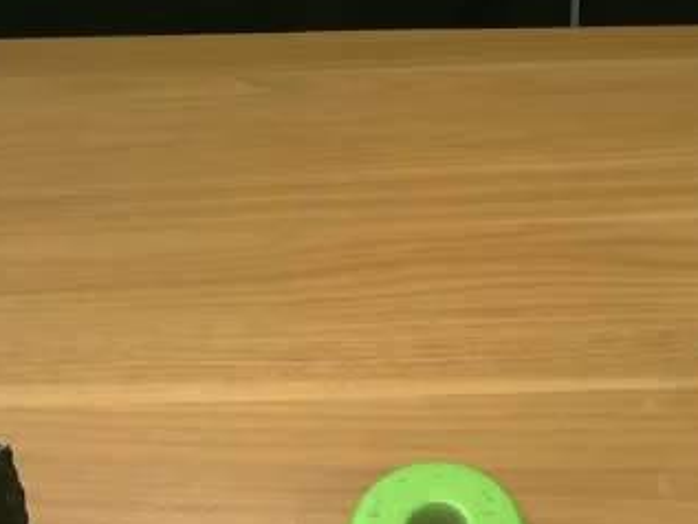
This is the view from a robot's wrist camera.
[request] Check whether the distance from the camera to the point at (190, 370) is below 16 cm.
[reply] no
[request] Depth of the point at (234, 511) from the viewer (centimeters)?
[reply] roughly 27.7 cm
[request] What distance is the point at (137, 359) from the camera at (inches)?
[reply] roughly 13.3 in
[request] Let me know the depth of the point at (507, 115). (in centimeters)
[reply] roughly 48.3 cm
